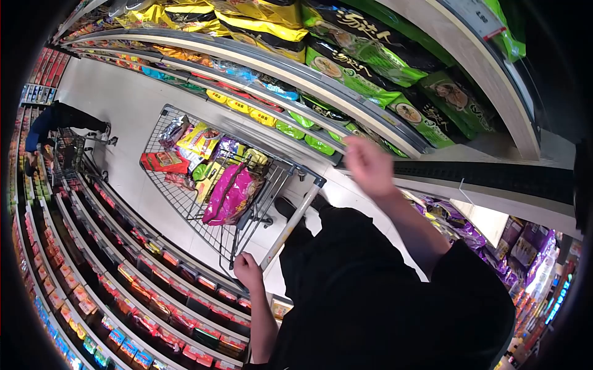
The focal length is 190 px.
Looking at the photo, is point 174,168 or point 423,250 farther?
point 174,168

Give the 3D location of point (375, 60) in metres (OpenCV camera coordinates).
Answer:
(0.110, -0.182, 0.213)

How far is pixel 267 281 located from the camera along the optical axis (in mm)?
1517

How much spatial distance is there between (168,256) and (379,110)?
180.6cm

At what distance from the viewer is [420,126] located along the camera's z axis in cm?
35.2

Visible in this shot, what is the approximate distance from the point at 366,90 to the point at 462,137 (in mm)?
237

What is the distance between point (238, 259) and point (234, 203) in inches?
8.17

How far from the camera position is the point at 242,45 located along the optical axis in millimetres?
345

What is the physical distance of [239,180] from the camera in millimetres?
648

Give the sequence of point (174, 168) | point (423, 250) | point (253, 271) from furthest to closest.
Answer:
point (174, 168)
point (253, 271)
point (423, 250)

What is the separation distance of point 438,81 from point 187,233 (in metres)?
1.843

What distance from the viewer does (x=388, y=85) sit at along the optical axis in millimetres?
273

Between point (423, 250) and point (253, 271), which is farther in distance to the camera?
point (253, 271)

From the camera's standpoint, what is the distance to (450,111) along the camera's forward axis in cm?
25.9

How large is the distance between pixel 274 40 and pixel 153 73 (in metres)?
1.418

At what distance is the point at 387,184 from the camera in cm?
34.8

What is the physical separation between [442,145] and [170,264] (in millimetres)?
1882

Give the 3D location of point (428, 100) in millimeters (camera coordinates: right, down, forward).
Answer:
(244, -162, 268)

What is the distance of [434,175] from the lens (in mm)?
369

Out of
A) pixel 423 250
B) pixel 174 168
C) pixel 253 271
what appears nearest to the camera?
pixel 423 250

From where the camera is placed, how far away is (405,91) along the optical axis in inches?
11.28

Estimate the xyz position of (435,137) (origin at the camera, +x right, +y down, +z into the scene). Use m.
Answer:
(0.316, -0.113, 0.345)
